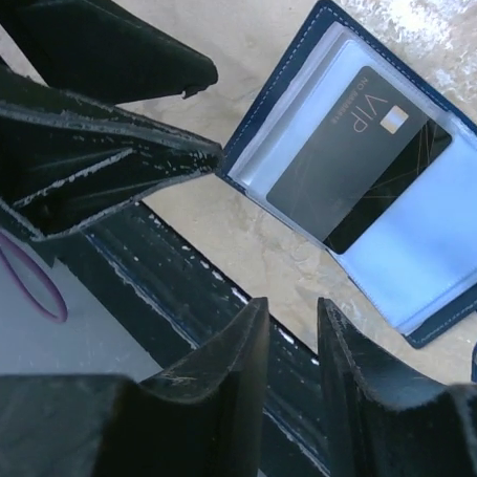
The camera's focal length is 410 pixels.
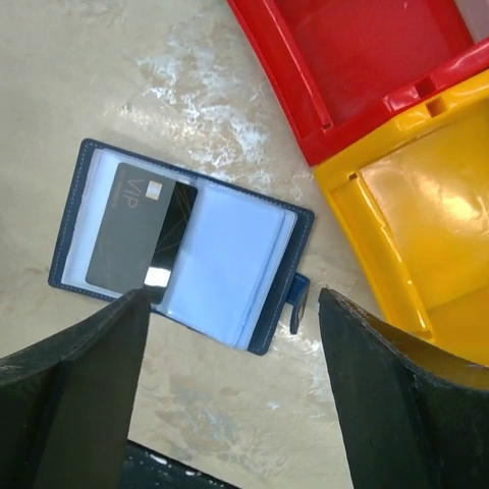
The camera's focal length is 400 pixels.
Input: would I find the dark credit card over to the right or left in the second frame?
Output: left
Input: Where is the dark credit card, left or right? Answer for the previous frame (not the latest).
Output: right
